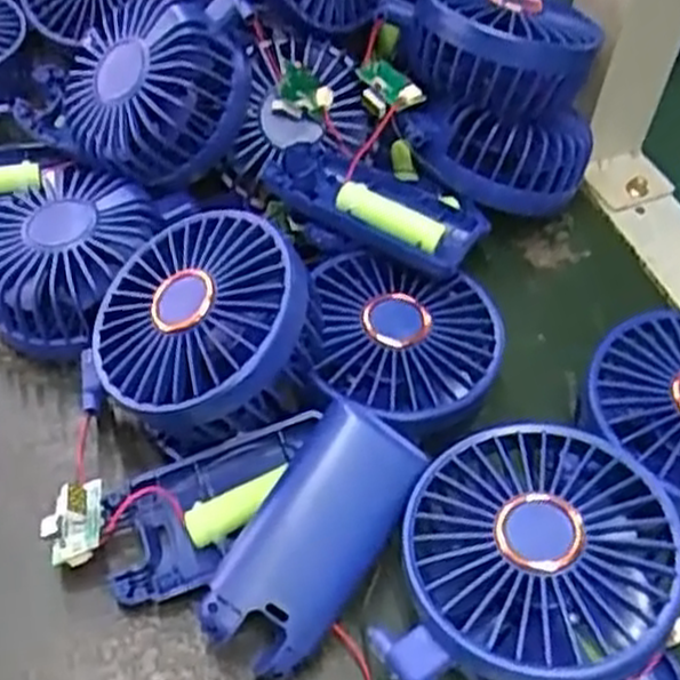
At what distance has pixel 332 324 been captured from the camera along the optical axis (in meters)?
0.370

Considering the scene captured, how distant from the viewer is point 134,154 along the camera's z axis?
0.393m

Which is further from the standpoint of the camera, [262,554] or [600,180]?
[600,180]

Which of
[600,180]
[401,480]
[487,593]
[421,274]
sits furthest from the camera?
[600,180]

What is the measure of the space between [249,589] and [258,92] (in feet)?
0.746

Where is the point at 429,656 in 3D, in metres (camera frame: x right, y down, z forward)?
(0.028, 0.101, 0.299)

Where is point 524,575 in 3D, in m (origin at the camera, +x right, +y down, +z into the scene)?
(0.057, 0.074, 0.294)

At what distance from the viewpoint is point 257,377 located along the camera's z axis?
318 mm

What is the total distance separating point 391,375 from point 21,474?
0.156 meters

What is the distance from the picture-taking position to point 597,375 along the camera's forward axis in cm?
36.7

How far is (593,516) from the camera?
0.304 metres

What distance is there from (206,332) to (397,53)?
0.828ft

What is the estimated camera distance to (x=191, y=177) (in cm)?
41.8

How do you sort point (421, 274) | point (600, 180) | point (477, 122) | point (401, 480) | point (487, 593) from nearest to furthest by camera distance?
point (487, 593) → point (401, 480) → point (421, 274) → point (477, 122) → point (600, 180)

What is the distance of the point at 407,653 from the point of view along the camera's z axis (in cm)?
30.0

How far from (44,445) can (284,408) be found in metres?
0.105

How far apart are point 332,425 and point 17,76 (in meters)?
0.287

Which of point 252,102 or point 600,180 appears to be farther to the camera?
point 600,180

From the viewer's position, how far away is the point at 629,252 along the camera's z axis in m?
0.470

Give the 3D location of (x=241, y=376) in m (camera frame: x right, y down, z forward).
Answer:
(-0.034, 0.013, 0.314)

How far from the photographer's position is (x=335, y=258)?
0.392 meters

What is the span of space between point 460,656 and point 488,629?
0.046ft
